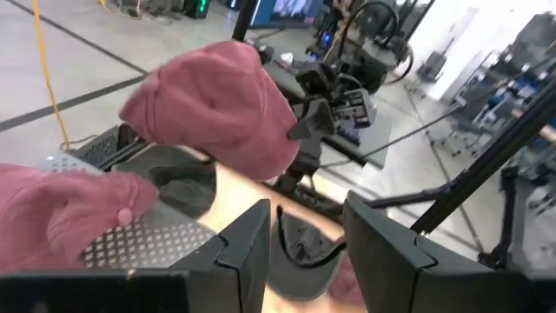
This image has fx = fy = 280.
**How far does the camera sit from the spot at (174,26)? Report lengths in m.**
3.951

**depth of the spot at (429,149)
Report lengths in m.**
4.285

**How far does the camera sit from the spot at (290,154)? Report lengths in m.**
0.426

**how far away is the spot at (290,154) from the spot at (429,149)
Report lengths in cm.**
448.0

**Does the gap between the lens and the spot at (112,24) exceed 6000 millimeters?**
No.

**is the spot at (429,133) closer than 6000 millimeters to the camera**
Yes.

